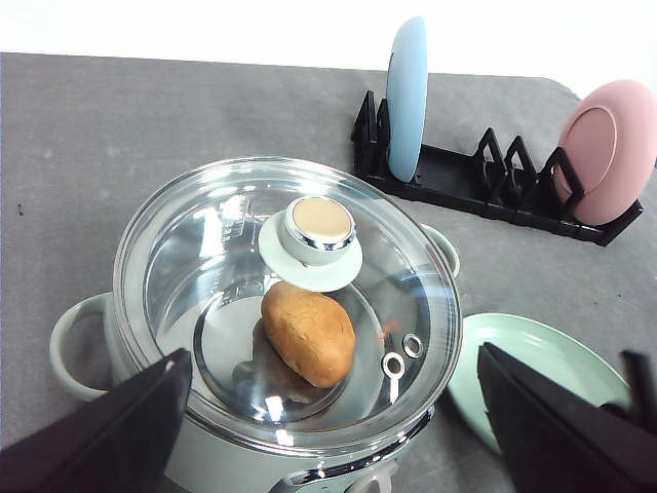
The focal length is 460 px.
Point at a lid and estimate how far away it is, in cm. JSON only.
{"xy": [192, 276], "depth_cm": 38.2}
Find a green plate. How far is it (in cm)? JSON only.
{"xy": [544, 348], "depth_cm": 54.1}
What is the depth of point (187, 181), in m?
0.353
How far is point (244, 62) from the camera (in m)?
0.765
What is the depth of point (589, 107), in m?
0.652
